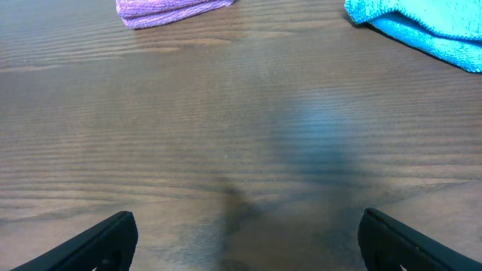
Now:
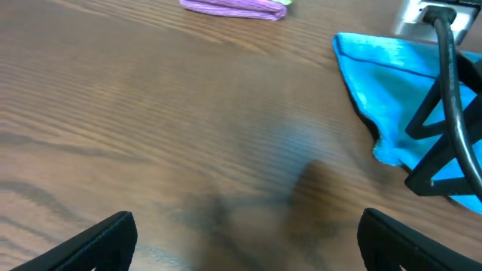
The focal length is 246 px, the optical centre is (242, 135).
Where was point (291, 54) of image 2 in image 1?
[256, 32]
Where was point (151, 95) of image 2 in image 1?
[119, 130]
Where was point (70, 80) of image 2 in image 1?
[35, 143]
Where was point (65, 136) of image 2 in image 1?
[40, 205]
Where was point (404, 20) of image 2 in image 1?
moved
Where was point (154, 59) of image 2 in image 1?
[114, 91]
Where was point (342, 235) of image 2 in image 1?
hidden
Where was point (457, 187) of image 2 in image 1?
moved
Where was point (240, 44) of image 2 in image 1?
[199, 43]
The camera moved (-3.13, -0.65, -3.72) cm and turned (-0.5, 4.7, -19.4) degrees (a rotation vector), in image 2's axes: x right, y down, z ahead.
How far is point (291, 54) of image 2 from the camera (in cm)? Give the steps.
Same point in image 1: (256, 32)
Lens distortion: small
With the camera's turn undone = (256, 32) rotated by (0.5, -4.7, 19.4) degrees = (270, 37)
Parallax in x = 270 - 291 = -21 px
Pixels from centre = 270 - 242 = 28 px
Depth = (focal length * move right - pixels from centre * move ahead) / parallax = (246 * (-3.13) - 28 * (-3.72)) / (-21) = (-769.98 - (-104.16)) / (-21) = -665.82 / (-21) = 31.7 cm
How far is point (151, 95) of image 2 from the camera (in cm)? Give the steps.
Same point in image 1: (119, 130)
Lens distortion: small
With the camera's turn undone = (119, 130) rotated by (0.5, -4.7, 19.4) degrees = (102, 82)
Parallax in x = 102 - 151 = -49 px
Pixels from centre = 102 - 242 = -140 px
Depth = (focal length * move right - pixels from centre * move ahead) / parallax = (246 * (-3.13) - (-140) * (-3.72)) / (-49) = (-769.98 - 520.8) / (-49) = -1290.78 / (-49) = 26.3 cm
